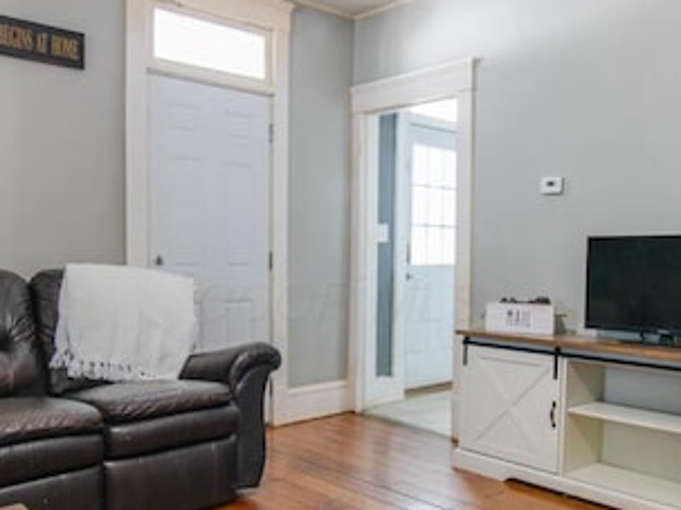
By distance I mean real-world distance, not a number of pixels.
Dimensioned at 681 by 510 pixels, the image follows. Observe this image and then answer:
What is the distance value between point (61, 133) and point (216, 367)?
1489mm

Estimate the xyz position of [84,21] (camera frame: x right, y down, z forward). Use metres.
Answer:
(-1.32, -1.20, 3.72)

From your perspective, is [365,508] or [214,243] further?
[214,243]

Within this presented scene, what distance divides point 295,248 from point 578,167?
184cm

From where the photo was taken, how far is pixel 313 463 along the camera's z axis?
367 cm

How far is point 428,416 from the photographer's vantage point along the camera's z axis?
477 centimetres

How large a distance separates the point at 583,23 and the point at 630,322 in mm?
1561

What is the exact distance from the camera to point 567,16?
3772 mm

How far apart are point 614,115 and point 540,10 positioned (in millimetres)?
761

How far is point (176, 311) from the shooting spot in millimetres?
3292

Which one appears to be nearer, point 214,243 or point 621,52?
point 621,52

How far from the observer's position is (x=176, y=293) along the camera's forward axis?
333 cm

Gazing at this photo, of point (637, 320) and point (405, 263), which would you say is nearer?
point (637, 320)

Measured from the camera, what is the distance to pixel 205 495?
115 inches

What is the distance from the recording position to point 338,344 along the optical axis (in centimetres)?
488

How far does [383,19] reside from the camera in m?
4.78

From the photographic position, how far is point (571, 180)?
3.73 m

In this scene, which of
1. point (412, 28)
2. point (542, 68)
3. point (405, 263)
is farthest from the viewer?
point (405, 263)

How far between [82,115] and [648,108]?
2827 mm

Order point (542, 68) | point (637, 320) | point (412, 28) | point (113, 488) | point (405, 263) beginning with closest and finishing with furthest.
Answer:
point (113, 488)
point (637, 320)
point (542, 68)
point (412, 28)
point (405, 263)

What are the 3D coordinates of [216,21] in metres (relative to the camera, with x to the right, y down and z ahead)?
(-0.73, -1.37, 4.26)

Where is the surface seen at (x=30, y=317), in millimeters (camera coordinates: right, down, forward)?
(-1380, 284, 3118)

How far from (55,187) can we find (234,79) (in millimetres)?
1290
